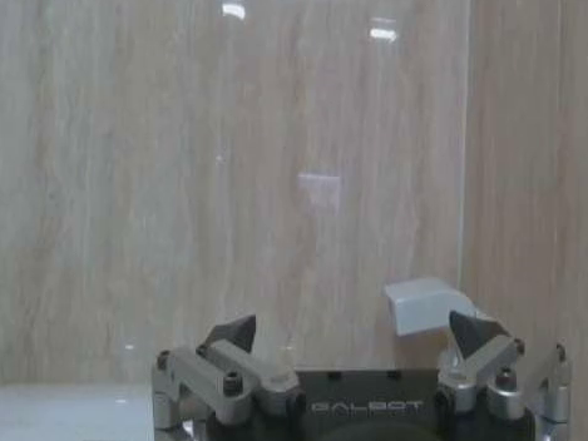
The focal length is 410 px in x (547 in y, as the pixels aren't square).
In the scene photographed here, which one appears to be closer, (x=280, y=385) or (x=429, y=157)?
(x=280, y=385)

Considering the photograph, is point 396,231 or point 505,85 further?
point 396,231

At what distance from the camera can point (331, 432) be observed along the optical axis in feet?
0.37

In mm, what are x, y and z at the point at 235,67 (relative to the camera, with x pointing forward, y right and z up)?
(698, -98, 196)

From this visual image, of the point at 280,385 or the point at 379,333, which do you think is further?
the point at 379,333

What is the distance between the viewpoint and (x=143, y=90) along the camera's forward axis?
698mm

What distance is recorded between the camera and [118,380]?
2.259 ft

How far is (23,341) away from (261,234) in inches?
15.13

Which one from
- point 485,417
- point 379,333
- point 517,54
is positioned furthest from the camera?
point 379,333

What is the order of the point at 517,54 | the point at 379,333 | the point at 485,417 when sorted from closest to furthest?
1. the point at 485,417
2. the point at 517,54
3. the point at 379,333

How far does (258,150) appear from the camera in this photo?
694 millimetres

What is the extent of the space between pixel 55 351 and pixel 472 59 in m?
0.79

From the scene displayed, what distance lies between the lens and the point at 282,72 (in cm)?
69.7

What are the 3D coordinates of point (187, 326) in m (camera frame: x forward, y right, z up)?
(0.689, -0.171, -0.128)

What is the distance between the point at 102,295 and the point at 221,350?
612mm

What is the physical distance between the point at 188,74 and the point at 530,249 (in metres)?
0.57

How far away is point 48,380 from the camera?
0.68 m

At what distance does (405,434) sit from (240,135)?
2.021 ft

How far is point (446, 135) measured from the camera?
2.254ft

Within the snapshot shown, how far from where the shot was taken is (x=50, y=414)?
1.625 ft

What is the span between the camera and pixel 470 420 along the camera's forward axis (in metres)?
0.12

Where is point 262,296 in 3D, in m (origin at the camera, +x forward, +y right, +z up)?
(0.684, -0.050, -0.093)

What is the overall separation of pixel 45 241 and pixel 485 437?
0.73 metres
